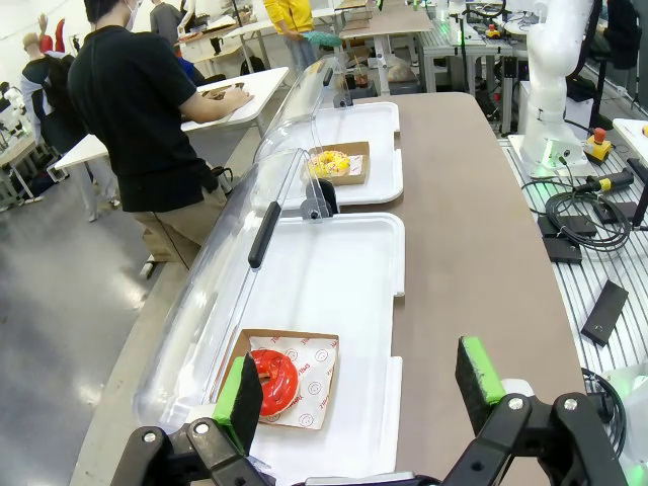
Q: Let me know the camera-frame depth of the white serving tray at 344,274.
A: roughly 21.9 inches
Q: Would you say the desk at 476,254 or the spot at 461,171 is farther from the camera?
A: the spot at 461,171
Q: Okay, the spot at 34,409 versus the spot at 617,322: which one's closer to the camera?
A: the spot at 617,322
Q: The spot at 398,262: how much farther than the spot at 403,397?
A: roughly 5.7 inches
